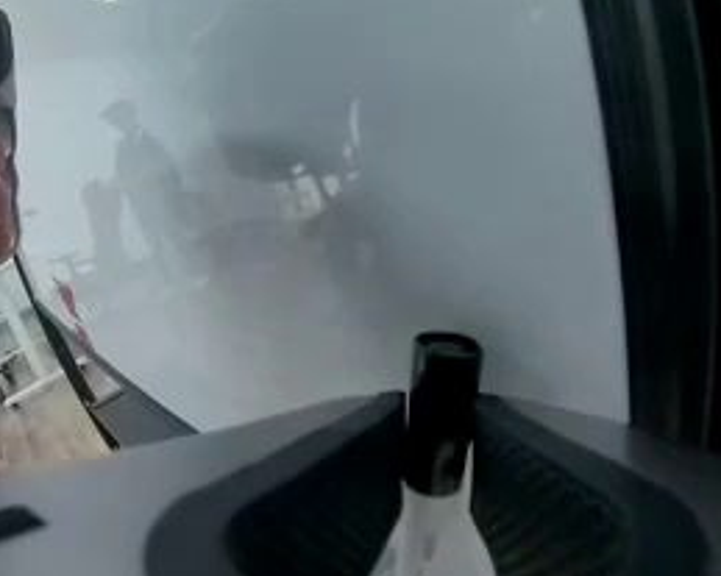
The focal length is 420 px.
How far does the camera sit from the spot at (84, 6)?
[A] 120 millimetres [B] 202 millimetres [C] 340 millimetres
Answer: [B]
How far from the camera would you say the spot at (379, 15) is?
[A] 170 millimetres [B] 89 millimetres
Answer: [B]
Report the point-to-point distance between the spot at (488, 165) and the spot at (84, 6).
[A] 188 millimetres [B] 540 millimetres [C] 267 millimetres [D] 380 millimetres
Answer: [C]
How much more depth does the spot at (196, 407) have than the spot at (505, 151)?
[A] 174 millimetres [B] 249 millimetres
Answer: [B]
What's the depth to the spot at (488, 165)?
[A] 22 millimetres [B] 44 millimetres [C] 91 millimetres [D] 10 millimetres
Answer: [C]
What's the depth of the spot at (541, 546) in this frame?
[A] 83 millimetres [B] 43 millimetres [C] 23 millimetres
Answer: [A]
What depth would a depth sensor at the camera report for the spot at (552, 310)?
[A] 99 millimetres [B] 51 millimetres
Answer: [A]
What's the spatial distance between the spot at (541, 546) and the spot at (552, 310)?
[A] 55 millimetres [B] 27 millimetres
Answer: [A]
